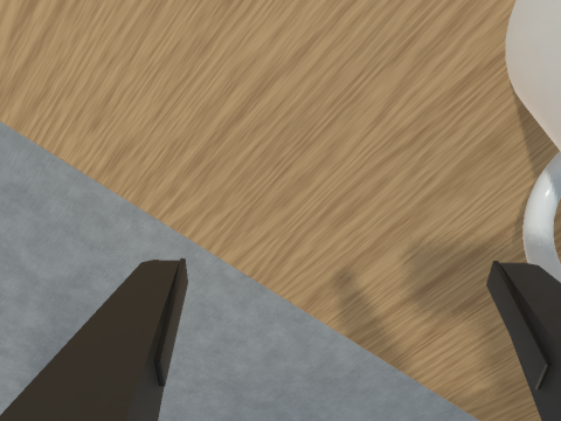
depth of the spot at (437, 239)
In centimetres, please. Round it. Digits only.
24

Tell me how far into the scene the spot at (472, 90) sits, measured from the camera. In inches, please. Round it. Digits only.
8

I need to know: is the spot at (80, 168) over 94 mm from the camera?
yes

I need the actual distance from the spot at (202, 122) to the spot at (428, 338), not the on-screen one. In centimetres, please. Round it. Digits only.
16

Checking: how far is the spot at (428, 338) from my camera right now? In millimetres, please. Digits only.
281

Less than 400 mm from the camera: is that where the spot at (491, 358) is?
yes

